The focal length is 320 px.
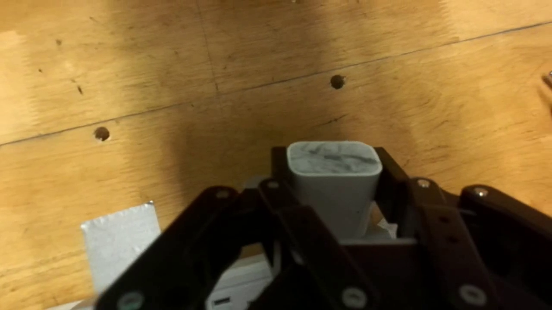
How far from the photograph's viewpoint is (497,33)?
0.212 metres

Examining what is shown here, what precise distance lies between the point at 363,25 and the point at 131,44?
159mm

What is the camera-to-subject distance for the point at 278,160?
153 millimetres

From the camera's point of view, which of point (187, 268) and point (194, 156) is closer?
point (187, 268)

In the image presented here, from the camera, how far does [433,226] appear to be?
0.100 m

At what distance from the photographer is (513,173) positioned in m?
0.197

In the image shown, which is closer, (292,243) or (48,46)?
(292,243)

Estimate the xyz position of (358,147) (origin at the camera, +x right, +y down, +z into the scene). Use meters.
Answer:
(0.041, -0.005, 0.160)

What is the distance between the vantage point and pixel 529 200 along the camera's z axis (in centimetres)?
19.5

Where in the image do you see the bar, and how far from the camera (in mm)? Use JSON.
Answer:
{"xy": [334, 184], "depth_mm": 148}

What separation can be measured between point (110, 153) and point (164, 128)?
3.8cm

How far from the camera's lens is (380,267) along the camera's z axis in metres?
0.091

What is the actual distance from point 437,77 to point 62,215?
256 millimetres

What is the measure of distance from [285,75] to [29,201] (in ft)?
0.596

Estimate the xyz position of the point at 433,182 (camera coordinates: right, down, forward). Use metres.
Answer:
(0.064, 0.011, 0.130)

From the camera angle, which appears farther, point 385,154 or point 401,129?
point 401,129

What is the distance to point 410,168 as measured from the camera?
19.8 centimetres

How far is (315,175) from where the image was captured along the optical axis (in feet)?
0.476
